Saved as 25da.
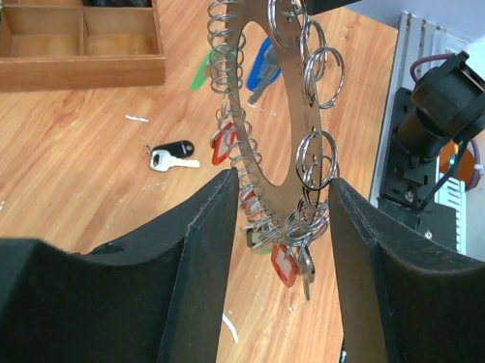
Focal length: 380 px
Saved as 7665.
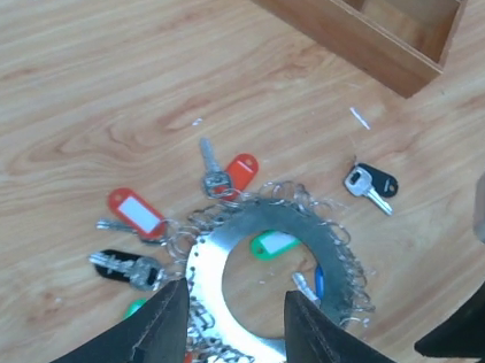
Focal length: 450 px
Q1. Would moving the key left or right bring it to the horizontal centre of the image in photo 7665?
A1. left

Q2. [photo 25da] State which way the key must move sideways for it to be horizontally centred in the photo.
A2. right

